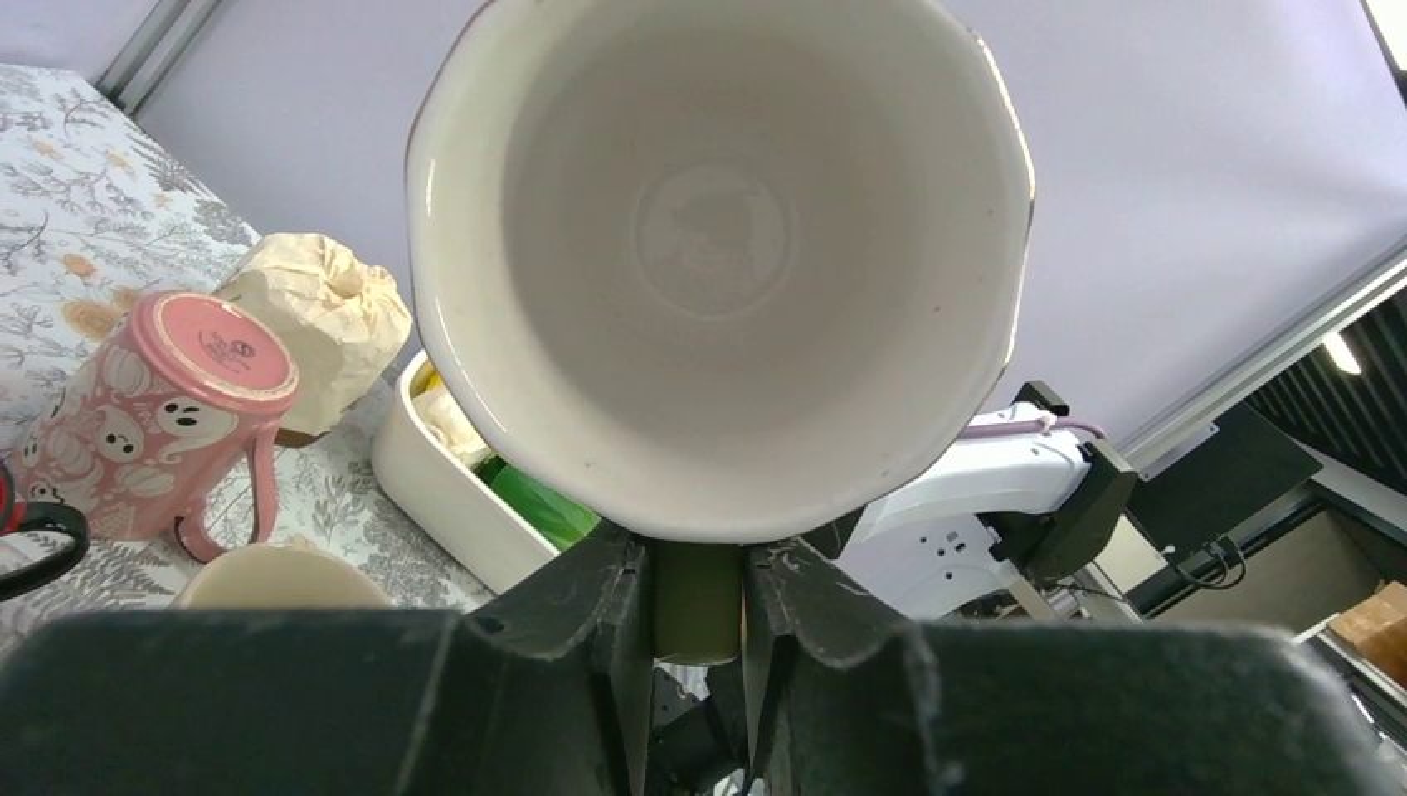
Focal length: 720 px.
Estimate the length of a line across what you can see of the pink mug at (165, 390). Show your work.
Physical size: about 13.9 cm
Edges: (130, 540), (189, 293)
Size in pixels = sqrt((189 - 130)^2 + (540 - 293)^2) = 254 px
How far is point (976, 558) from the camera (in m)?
0.516
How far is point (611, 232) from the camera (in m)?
0.126
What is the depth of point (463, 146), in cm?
10.2
